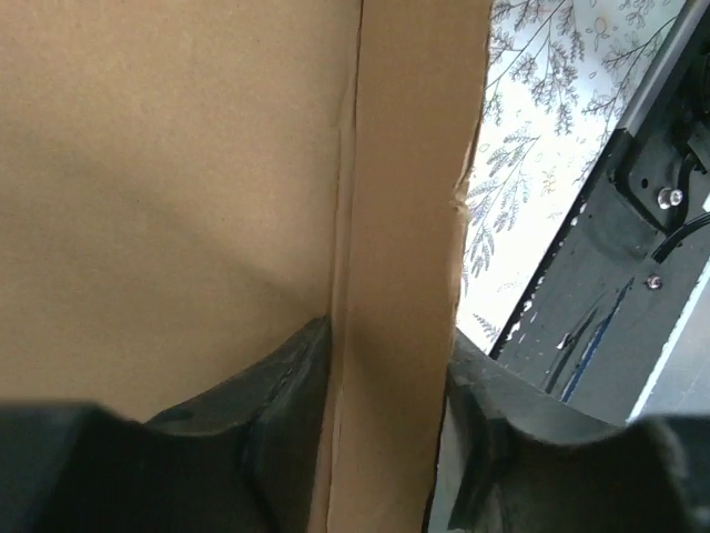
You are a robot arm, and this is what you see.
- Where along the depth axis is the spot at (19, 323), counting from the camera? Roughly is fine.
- Looks like 13 centimeters.
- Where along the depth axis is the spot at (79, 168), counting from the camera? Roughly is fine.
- Looks like 13 centimeters.
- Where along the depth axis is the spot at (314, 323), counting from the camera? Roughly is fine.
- Looks like 14 centimeters.
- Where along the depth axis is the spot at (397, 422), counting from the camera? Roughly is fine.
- Looks like 13 centimeters.
